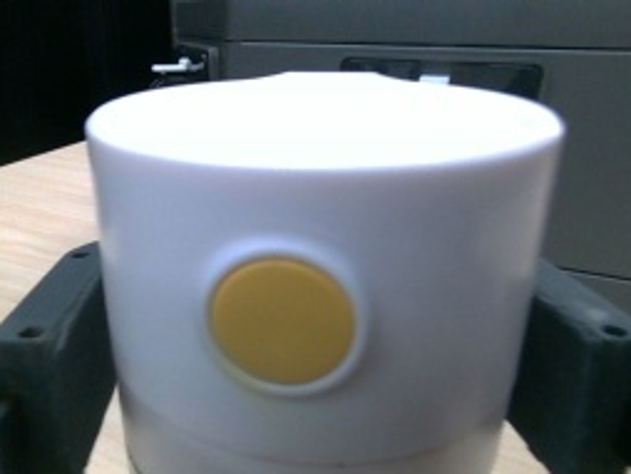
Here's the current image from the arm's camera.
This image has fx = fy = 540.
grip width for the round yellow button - 15 millimeters
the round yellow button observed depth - 57 millimeters
